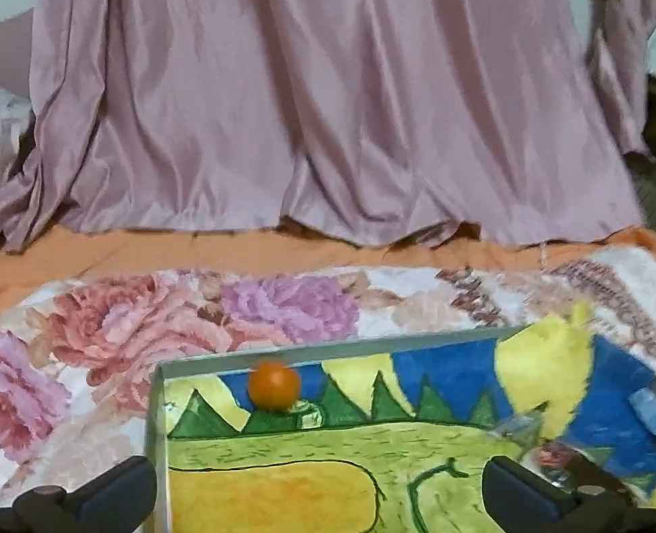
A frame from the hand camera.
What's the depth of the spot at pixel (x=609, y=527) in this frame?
Around 72 millimetres.
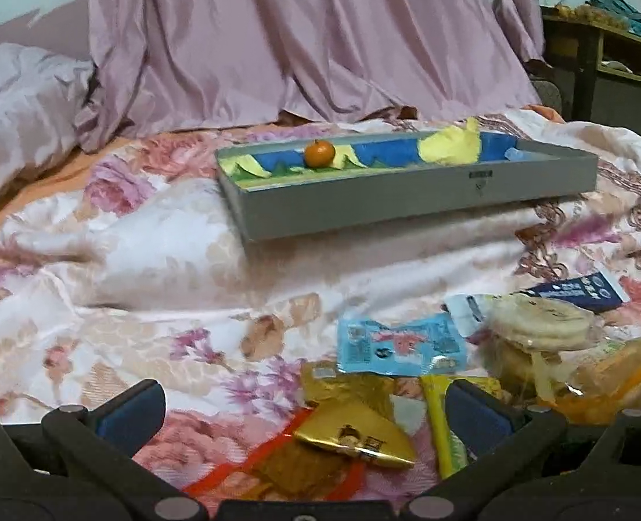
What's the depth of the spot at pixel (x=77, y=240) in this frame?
Around 328 millimetres.
